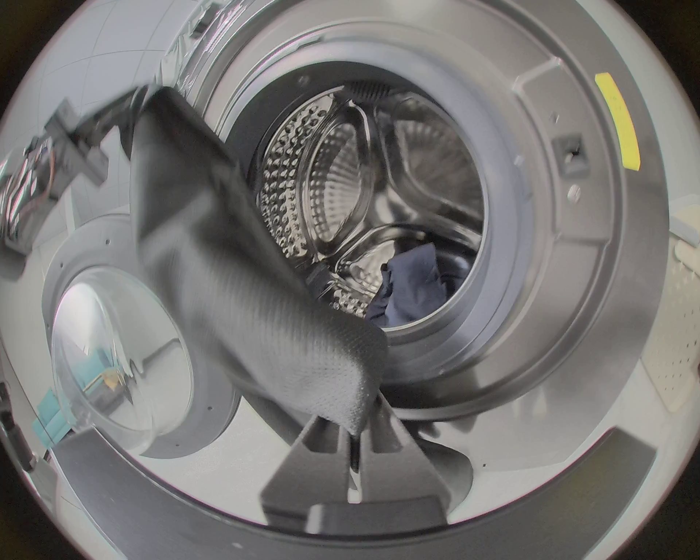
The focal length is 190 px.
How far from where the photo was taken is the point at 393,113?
310 millimetres

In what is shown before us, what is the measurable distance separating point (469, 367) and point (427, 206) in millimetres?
313

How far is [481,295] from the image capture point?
0.109 m

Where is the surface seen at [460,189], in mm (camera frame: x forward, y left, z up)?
(321, -218, 178)

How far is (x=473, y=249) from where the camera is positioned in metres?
0.352

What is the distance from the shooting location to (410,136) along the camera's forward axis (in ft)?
1.047

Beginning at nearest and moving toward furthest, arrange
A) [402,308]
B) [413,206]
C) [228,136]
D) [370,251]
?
[228,136] < [402,308] < [413,206] < [370,251]

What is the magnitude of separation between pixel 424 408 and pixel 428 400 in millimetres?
20

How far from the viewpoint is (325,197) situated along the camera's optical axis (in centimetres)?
47.0

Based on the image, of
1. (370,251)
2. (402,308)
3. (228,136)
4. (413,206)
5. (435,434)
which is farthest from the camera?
(370,251)

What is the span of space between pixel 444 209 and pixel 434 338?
0.920ft

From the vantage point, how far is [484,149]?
0.242 feet

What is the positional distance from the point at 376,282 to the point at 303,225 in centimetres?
25.7

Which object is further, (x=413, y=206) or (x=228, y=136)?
(x=413, y=206)

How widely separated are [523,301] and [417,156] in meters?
0.348

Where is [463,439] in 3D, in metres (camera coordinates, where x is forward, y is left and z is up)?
(0.171, -0.143, -0.203)

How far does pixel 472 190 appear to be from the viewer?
0.314m

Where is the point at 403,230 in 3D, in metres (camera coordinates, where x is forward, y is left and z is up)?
(0.392, -0.113, 0.104)

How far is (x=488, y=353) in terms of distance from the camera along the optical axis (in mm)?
120

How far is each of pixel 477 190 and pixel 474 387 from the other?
0.351m

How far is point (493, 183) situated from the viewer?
0.080m

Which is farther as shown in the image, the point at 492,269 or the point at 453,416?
the point at 453,416

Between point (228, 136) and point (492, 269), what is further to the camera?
point (228, 136)
